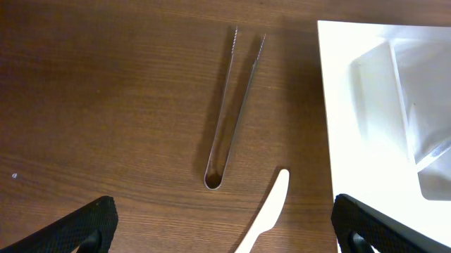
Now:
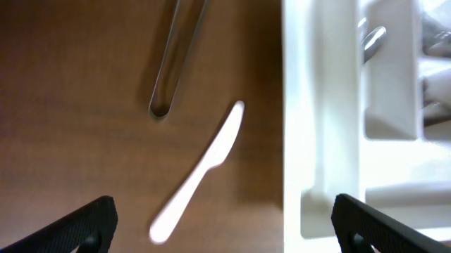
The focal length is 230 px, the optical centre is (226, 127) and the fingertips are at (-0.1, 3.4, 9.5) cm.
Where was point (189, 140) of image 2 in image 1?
[240, 205]
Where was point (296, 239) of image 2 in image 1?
out of view
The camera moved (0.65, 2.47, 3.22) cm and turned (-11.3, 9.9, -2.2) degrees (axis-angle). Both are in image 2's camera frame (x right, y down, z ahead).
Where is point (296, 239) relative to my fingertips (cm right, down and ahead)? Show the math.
Same point in image 1: out of view, so can't triangulate
Estimated depth: about 22.6 cm
Right of the camera: about 7.0 cm
Down from the camera: about 11.3 cm
From the fingertips = (right, down, depth) - fingertips = (7.0, 11.3, 22.6) - (-0.1, 3.4, 9.5) = (7.1, 7.9, 13.1) cm
Is that point where the fingertips would close? no
